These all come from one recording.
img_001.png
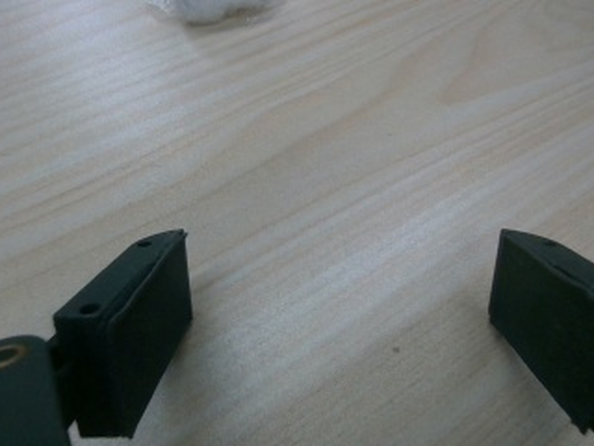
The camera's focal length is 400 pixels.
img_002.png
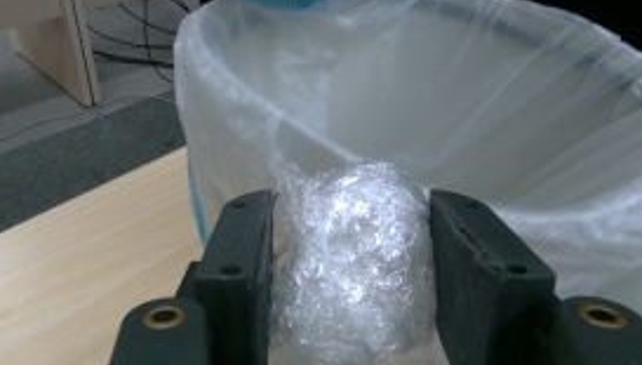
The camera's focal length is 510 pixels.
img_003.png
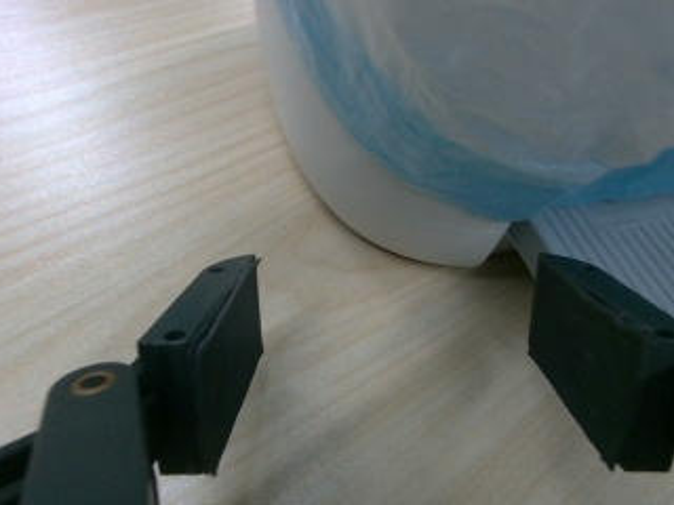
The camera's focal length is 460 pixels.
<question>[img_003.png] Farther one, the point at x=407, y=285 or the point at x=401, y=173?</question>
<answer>The point at x=407, y=285</answer>
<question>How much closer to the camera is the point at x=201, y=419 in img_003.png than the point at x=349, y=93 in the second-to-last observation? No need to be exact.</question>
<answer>25 cm</answer>
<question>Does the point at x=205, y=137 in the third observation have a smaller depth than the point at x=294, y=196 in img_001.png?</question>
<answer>No</answer>
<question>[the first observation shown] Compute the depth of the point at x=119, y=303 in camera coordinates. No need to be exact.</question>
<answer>6 cm</answer>
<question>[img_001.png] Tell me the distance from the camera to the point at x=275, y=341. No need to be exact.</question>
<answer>10 cm</answer>
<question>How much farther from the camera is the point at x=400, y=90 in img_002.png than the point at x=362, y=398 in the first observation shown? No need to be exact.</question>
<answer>22 cm</answer>
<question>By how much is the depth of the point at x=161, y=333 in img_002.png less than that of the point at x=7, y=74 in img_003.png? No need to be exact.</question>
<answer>11 cm</answer>
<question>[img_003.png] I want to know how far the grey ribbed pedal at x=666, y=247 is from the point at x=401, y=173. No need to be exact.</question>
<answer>6 cm</answer>
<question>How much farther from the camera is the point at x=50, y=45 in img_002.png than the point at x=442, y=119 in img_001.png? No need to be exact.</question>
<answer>153 cm</answer>
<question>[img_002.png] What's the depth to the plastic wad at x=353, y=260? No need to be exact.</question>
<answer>9 cm</answer>
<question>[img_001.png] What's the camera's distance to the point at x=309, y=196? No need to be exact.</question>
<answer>13 cm</answer>
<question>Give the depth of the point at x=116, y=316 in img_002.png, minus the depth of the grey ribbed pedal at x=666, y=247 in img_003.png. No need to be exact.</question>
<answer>29 cm</answer>
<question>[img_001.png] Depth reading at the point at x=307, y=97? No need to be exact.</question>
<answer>15 cm</answer>
